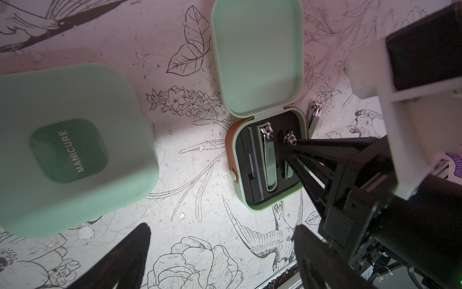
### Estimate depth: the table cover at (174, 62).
The table cover at (174, 62) lies at roughly 6.3 inches from the camera.

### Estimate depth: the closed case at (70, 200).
The closed case at (70, 200) lies at roughly 4.8 inches from the camera.

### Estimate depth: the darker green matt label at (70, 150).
The darker green matt label at (70, 150) lies at roughly 4.6 inches from the camera.

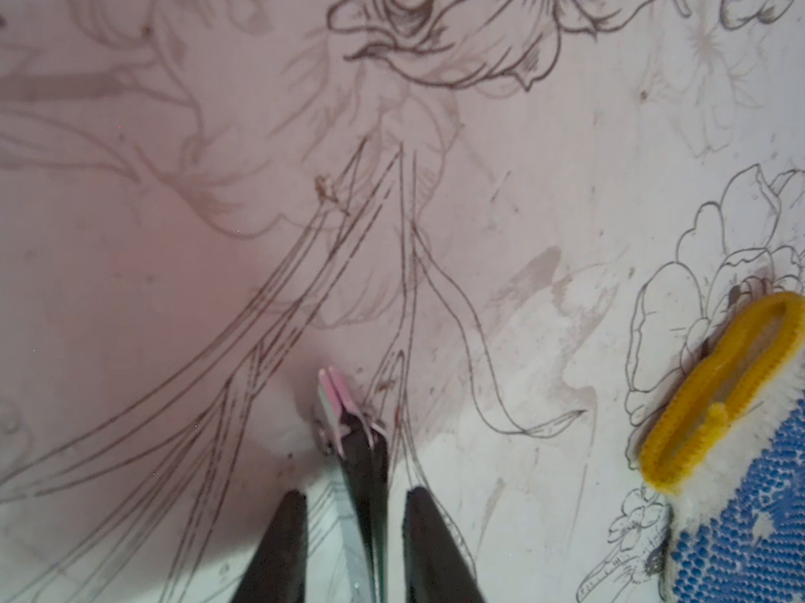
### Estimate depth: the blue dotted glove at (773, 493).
The blue dotted glove at (773, 493) lies at roughly 6.8 inches from the camera.

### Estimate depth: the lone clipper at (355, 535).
The lone clipper at (355, 535) lies at roughly 3.8 inches from the camera.

